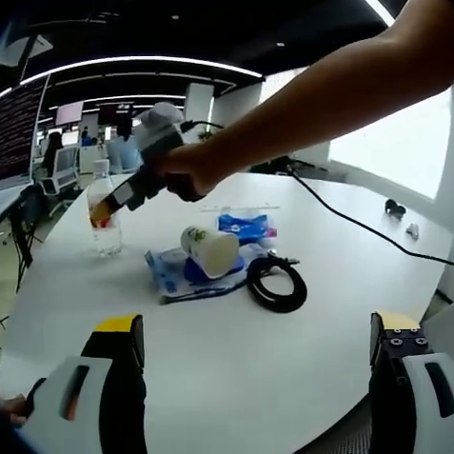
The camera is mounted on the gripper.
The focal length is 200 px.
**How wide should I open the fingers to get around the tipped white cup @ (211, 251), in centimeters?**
Somewhere near 9.3 cm.

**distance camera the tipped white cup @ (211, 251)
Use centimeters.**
It's 28.9 cm away.

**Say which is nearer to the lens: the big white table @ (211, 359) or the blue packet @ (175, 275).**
I'd say the big white table.

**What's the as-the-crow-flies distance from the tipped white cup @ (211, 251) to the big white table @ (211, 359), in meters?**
approx 0.151 m

